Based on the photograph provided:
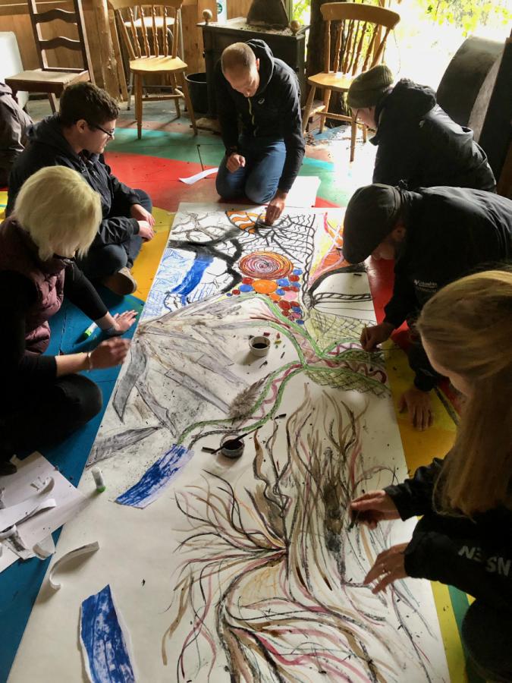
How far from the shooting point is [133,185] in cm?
337

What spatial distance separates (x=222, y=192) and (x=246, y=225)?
1.37ft

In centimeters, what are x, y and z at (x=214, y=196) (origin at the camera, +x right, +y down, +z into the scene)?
(-28, -96, 319)

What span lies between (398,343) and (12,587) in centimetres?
164

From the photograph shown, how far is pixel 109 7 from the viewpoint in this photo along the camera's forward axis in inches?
189

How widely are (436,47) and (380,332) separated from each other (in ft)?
12.3

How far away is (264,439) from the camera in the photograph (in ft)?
5.41

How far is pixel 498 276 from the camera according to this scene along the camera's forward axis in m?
0.91

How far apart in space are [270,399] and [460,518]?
0.84m

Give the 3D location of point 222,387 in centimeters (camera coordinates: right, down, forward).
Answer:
(-13, 18, 183)

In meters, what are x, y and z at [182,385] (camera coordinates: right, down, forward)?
(-0.28, 0.17, 1.84)

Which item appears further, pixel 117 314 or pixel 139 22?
pixel 139 22

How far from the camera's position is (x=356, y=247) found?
171 cm

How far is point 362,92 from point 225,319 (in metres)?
1.35

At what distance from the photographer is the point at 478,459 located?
37.2 inches

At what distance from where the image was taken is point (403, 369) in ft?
6.41

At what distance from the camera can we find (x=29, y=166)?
6.97ft

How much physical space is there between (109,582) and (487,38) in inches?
137

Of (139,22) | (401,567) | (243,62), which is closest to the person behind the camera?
(401,567)

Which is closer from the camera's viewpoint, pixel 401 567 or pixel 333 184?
pixel 401 567

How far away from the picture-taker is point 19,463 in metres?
1.60

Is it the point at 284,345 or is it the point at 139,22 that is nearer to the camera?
the point at 284,345

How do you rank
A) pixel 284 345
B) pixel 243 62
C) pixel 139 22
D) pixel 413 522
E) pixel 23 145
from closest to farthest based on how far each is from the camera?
pixel 413 522 < pixel 284 345 < pixel 243 62 < pixel 23 145 < pixel 139 22
